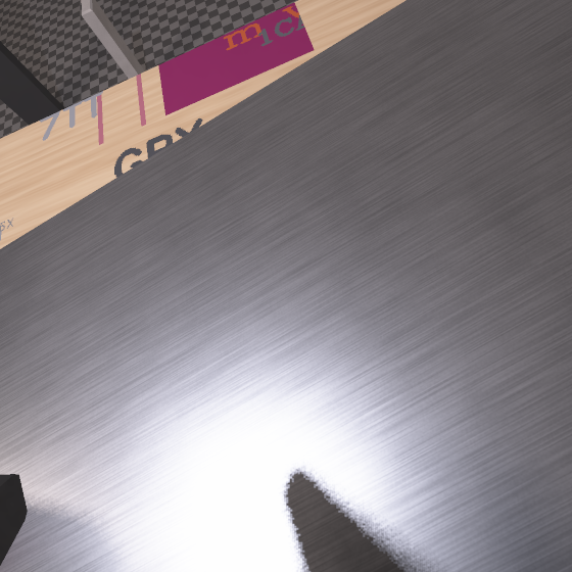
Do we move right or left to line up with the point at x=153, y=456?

left

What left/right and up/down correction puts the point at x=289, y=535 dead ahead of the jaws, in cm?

0.1 left and 5.6 down

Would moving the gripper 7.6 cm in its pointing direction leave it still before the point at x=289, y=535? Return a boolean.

false

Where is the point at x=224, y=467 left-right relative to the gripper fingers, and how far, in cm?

2.3 left

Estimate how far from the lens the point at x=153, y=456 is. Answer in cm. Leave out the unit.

16.3

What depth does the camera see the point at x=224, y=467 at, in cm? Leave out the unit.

15.4

